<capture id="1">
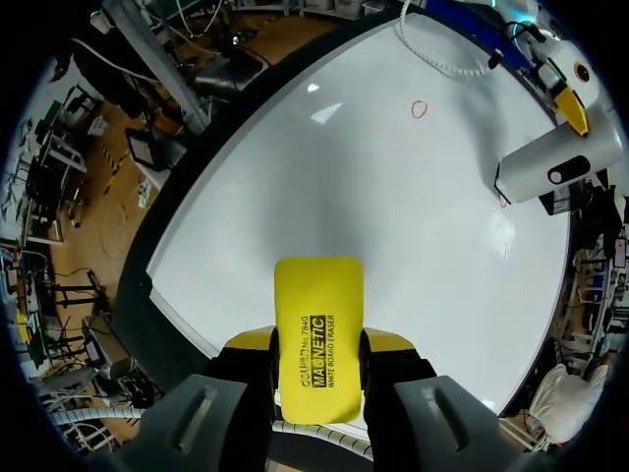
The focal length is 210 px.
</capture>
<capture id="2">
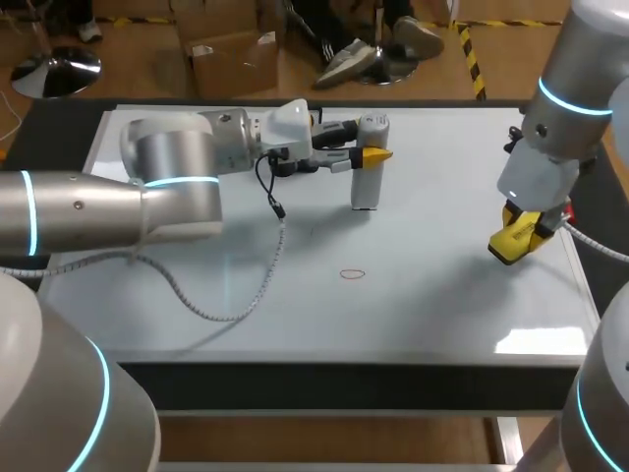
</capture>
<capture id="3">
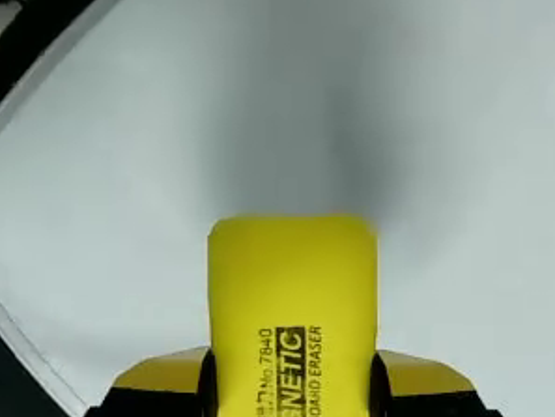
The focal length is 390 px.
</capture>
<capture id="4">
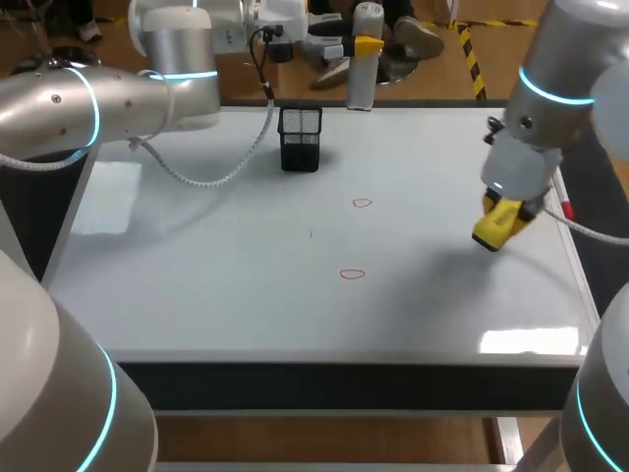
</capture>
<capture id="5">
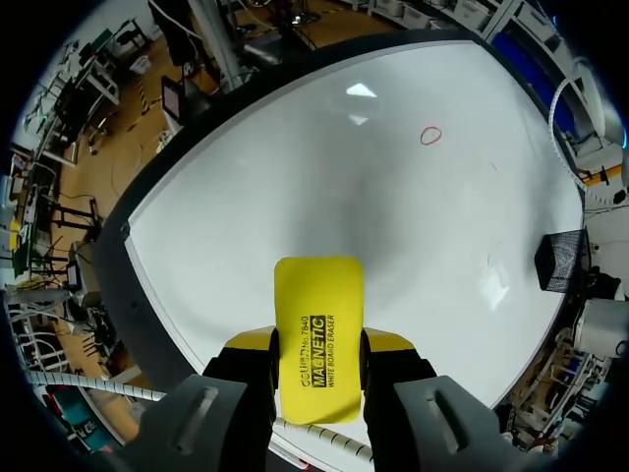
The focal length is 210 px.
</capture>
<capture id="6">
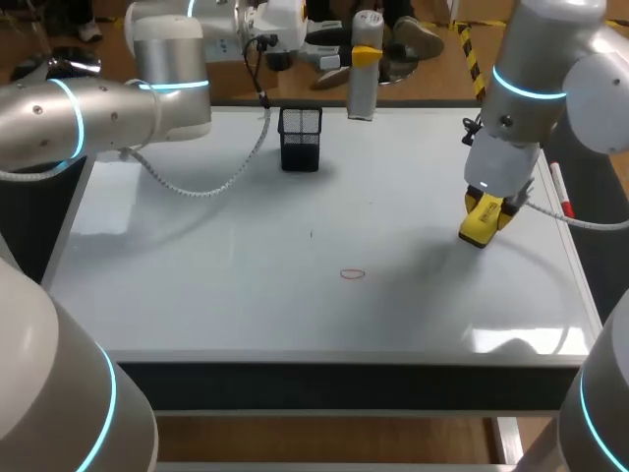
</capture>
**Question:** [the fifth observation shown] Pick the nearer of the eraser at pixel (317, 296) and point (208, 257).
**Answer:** eraser at pixel (317, 296)

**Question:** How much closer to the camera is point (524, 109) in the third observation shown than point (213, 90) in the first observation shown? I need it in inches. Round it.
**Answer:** 23

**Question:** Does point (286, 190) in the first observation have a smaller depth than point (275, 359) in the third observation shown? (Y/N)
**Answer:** N

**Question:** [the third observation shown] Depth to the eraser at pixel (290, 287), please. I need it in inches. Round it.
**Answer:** 4

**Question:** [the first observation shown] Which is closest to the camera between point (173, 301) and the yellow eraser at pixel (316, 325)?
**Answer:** yellow eraser at pixel (316, 325)

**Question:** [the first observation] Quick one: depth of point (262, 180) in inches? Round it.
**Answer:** 8

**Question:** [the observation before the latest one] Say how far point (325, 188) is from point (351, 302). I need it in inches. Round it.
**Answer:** 5

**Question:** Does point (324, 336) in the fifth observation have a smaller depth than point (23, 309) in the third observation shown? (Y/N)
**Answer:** Y

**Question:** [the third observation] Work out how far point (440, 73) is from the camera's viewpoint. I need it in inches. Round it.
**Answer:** 8

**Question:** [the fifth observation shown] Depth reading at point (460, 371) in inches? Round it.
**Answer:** 7

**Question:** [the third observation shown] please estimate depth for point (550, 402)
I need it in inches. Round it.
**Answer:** 8

